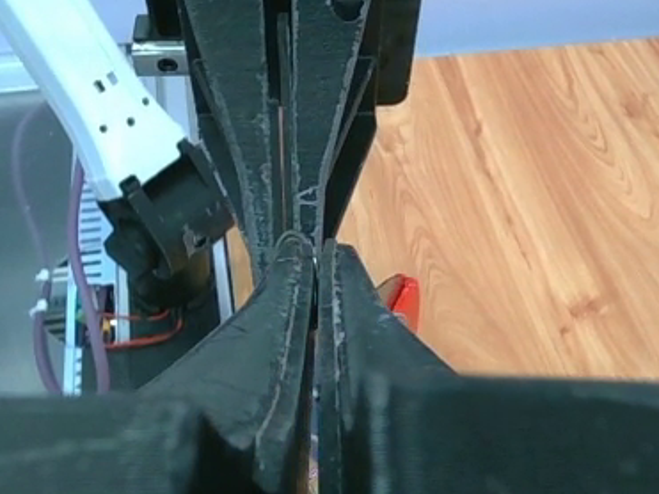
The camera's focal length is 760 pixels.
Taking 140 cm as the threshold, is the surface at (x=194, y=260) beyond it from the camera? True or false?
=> false
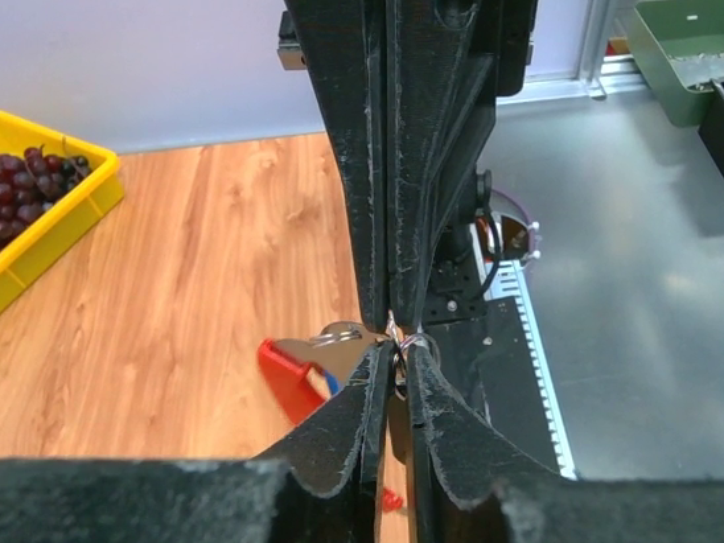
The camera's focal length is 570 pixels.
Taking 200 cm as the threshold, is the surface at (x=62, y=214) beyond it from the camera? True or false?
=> false
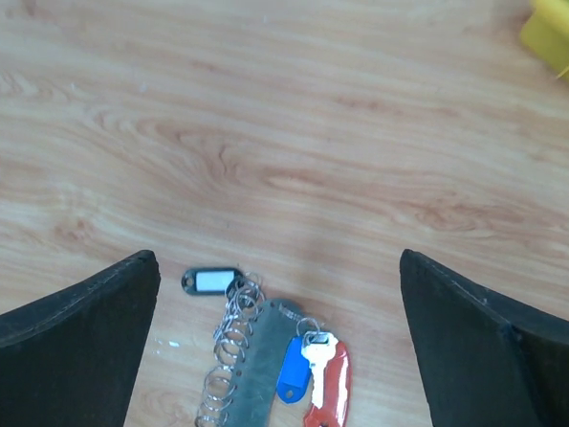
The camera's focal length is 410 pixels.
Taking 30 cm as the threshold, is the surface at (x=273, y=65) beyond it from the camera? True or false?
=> true
